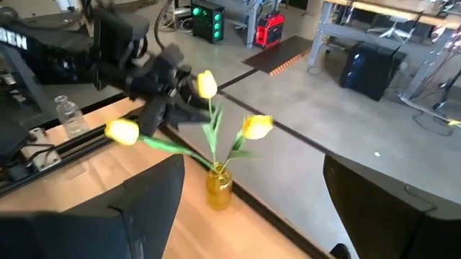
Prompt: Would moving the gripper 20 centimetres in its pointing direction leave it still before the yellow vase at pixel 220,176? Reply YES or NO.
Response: YES.

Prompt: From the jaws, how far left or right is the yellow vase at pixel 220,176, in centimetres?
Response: 3.3 centimetres left.

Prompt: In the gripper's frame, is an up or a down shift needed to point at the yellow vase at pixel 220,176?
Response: Down.

